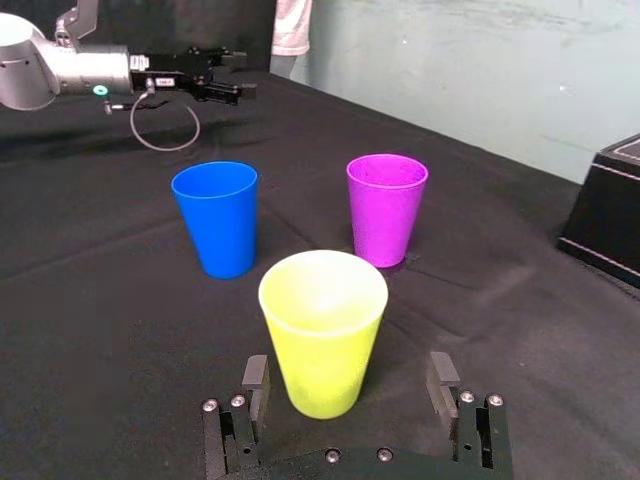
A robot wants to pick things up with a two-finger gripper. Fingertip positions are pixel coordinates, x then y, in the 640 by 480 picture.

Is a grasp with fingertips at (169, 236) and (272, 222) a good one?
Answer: Yes

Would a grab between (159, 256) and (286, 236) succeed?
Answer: No

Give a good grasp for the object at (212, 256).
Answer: [[165, 220], [273, 205]]

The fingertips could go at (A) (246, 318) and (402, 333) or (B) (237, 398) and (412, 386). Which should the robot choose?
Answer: A

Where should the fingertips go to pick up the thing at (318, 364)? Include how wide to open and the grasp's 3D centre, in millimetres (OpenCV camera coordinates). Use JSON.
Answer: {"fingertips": [[244, 327], [402, 326]], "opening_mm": 85, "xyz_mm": [0, 44, 212]}

